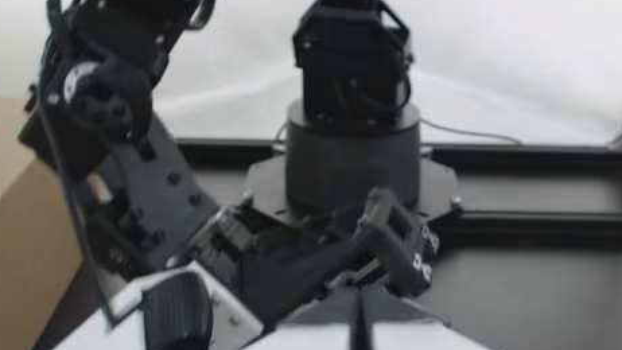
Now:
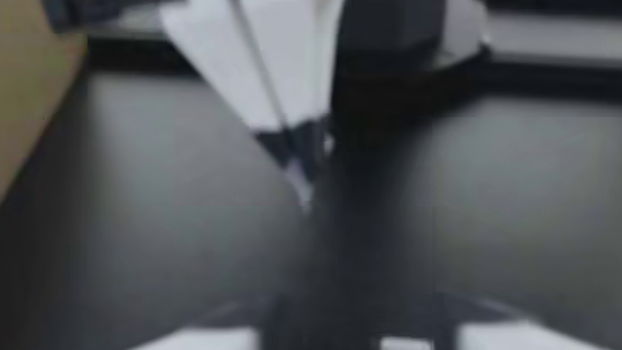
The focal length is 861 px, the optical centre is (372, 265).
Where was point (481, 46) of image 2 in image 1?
[452, 206]
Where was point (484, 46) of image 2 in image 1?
[455, 206]
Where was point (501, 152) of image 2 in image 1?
[477, 299]
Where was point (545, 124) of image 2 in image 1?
[516, 272]
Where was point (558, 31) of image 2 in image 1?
[522, 190]
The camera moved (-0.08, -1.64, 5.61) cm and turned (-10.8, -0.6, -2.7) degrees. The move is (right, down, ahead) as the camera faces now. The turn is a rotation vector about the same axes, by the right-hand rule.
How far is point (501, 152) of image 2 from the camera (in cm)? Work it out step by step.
Match in image 1: (477, 299)
Lens distortion: small
Without the rotation = (477, 299) rotated by (10.8, 0.6, 2.7) degrees = (489, 141)
Disparity in x = 489 - 501 = -12 px
Pixels from centre = 489 - 372 = 117 px
Depth = (focal length * move right - pixels from centre * move ahead) / disparity = (861 * (-0.08) - 117 * 5.61) / (-12) = (-68.88 - 656.37) / (-12) = -725.25 / (-12) = 60.4 cm
